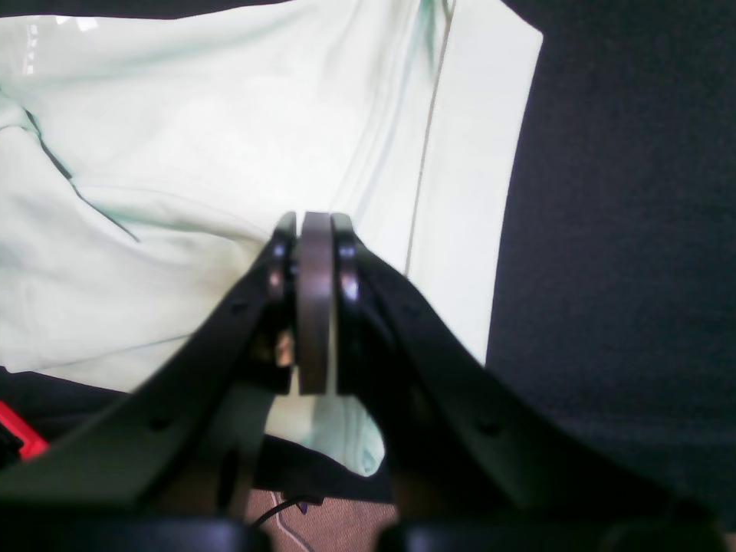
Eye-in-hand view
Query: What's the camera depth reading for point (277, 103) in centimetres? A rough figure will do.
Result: 19 centimetres
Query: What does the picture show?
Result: A dark gripper is seen over a crumpled, pale whitish-green cloth lying on a dark surface, with a bit of something red at the left edge.
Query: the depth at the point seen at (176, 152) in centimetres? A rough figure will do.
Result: 20 centimetres
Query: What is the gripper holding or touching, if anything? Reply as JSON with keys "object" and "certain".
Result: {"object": "possibly the pale cloth beneath it", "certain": false}
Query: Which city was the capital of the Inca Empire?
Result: Cusco was the capital of the Inca Empire.
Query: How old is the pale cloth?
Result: I can't tell the cloth's age from a photo.
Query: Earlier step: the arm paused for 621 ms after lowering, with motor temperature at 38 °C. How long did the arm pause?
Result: The arm paused for 621 ms.
